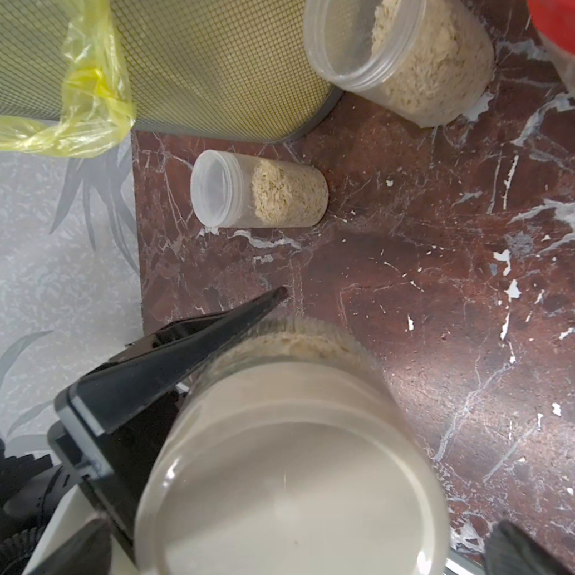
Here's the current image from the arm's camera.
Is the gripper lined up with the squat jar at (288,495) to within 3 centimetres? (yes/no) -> yes
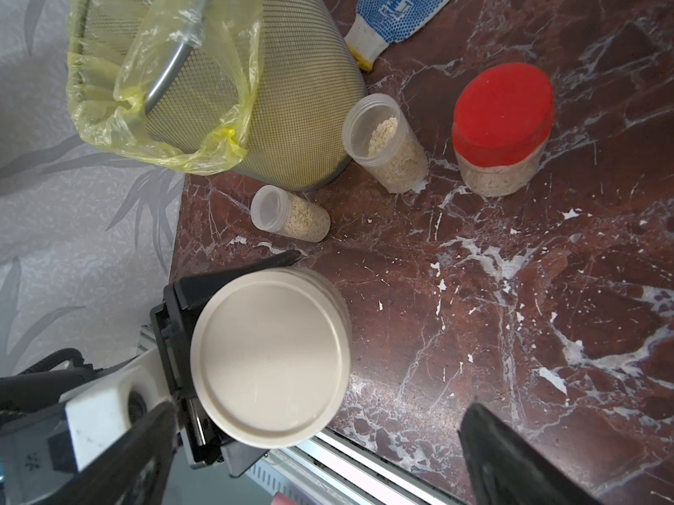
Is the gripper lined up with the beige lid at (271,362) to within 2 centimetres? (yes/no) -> no
